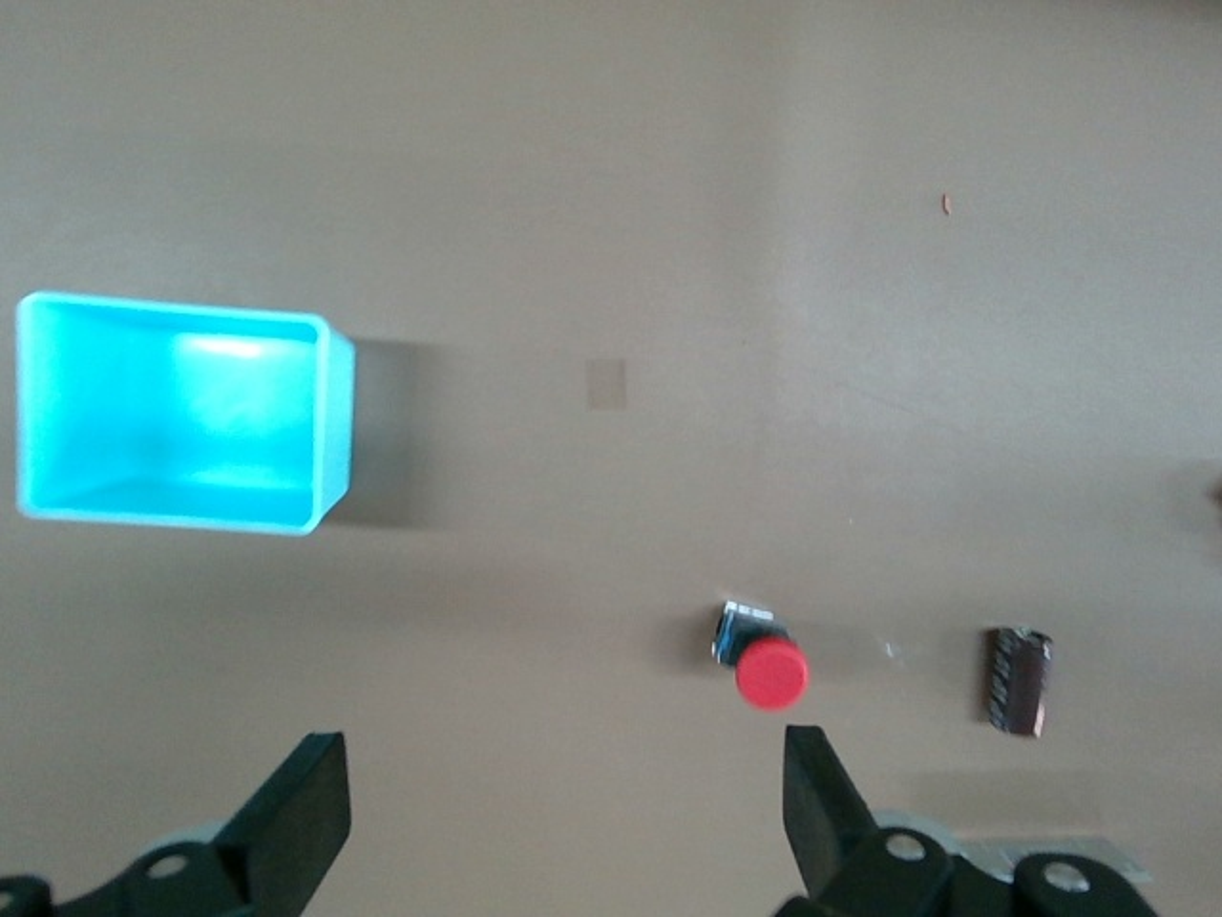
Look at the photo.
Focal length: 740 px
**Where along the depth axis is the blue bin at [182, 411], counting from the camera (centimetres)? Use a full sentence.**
Relative to the camera, the blue bin at [182, 411] sits at a depth of 43.8 cm.

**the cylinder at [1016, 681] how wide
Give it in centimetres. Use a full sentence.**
For the cylinder at [1016, 681], the width is 3.8 cm.

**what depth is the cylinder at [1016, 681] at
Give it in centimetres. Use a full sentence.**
The camera is separated from the cylinder at [1016, 681] by 46.2 cm.

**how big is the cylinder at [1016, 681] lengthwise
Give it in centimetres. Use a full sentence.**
The longest visible dimension of the cylinder at [1016, 681] is 6.8 cm.

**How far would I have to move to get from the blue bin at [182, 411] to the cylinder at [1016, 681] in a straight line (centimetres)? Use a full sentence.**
The actual distance between the blue bin at [182, 411] and the cylinder at [1016, 681] is close to 53.8 cm.

